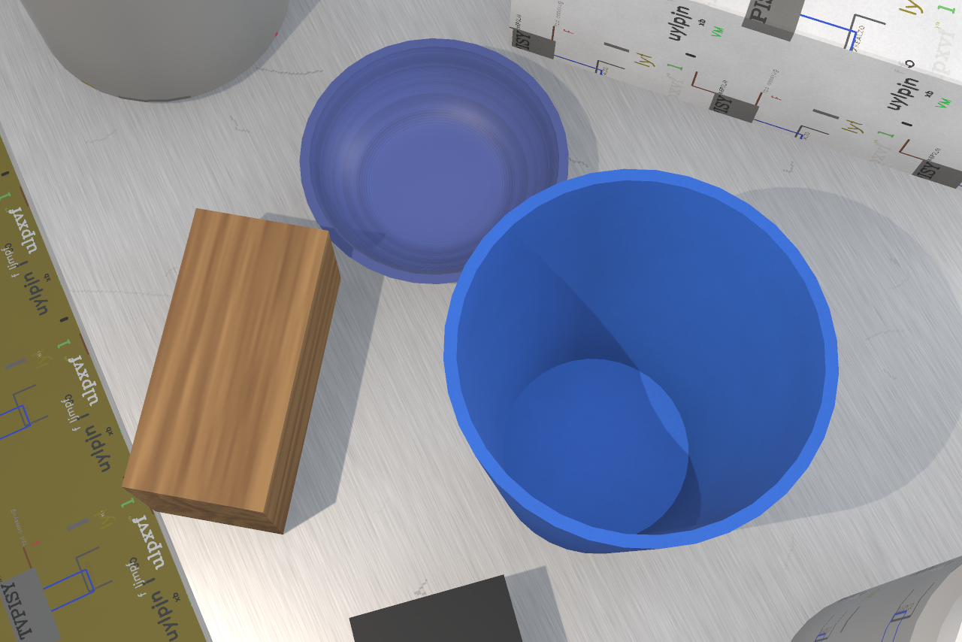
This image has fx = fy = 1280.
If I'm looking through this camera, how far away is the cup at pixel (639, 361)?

I'd say 39.6 centimeters.

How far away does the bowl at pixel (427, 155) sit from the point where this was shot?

That's 42.3 centimeters.

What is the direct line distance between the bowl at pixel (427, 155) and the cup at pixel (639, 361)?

About 9.9 centimeters apart.

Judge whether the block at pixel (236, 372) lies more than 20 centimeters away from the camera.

Yes

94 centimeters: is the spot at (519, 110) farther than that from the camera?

No

